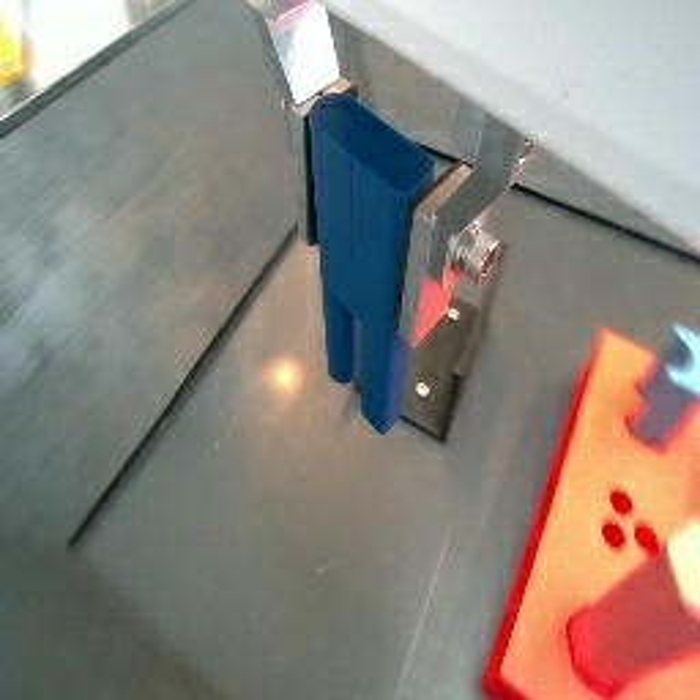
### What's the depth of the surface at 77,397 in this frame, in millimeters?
337 millimetres.

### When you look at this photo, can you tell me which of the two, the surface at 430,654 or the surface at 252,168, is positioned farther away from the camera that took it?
The surface at 252,168.

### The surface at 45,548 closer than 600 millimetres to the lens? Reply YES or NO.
YES.

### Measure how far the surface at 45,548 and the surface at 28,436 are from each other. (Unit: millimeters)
63 millimetres.

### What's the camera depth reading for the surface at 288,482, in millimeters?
351 millimetres.

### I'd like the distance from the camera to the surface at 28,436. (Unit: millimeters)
315 millimetres.

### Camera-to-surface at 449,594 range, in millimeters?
307 millimetres.

